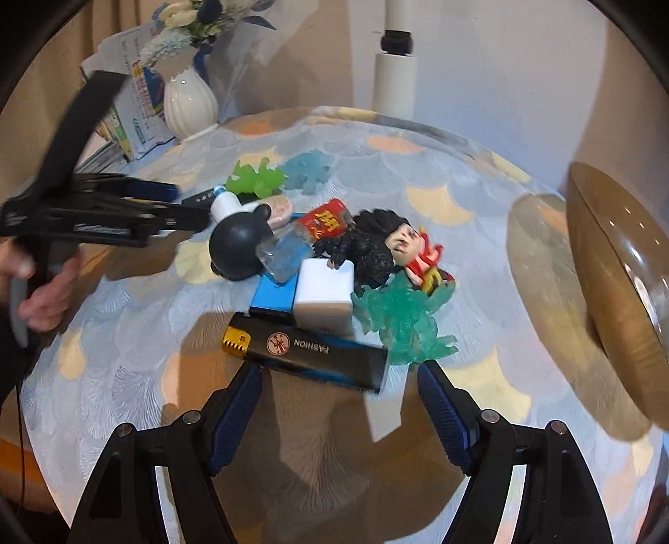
Quick one: tapping the white block at (x=324, y=296) to move it farther from the white vase. right or left side, as seen in the image? Format: JSON

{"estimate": "left"}

Which of the teal toy or the white vase would come nearer the other if slid leftward in the camera's view? Format: JSON

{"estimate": "the teal toy"}

Moving the dark-haired doll and the white vase only sideways so that one eclipses the other as seen from the camera, which does the eclipsing, the dark-haired doll or the white vase? Format: JSON

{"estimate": "the dark-haired doll"}

A box must be placed so both the gold cap at (x=238, y=337) and the teal toy are to its left in the image. Which one should it sit just beside, the gold cap at (x=238, y=337) or the teal toy? Format: JSON

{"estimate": "the teal toy"}

After turning the image 90 degrees clockwise, is the gold cap at (x=238, y=337) above or below the dark-haired doll? Format: JSON

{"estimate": "above"}

When handing tools across in bottom-to-top image order, which of the teal toy or the white vase passes over last? Format: JSON

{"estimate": "the white vase"}

